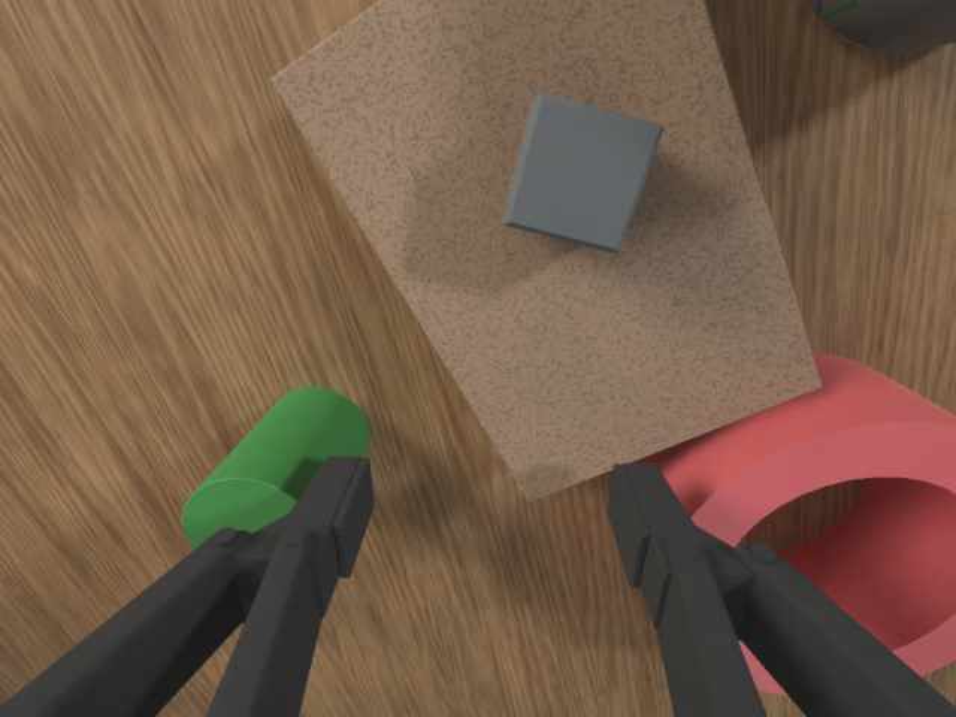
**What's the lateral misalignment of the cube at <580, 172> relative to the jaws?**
1.7 centimetres right

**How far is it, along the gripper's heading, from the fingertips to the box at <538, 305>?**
1.9 centimetres

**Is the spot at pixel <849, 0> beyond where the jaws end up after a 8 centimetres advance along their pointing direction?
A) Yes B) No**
B)

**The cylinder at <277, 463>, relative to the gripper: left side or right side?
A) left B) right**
A)

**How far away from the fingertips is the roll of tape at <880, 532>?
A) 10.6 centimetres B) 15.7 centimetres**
B)

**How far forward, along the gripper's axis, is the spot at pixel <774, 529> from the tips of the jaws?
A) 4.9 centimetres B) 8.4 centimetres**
A)

